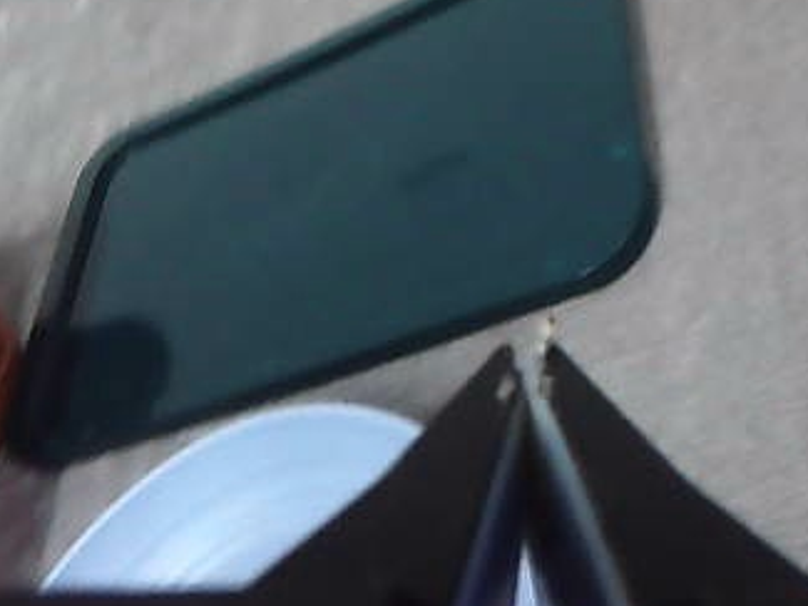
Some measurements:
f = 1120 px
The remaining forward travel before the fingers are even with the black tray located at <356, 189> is 26 centimeters.
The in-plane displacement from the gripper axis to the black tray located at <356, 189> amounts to 6 centimeters left and 8 centimeters down.
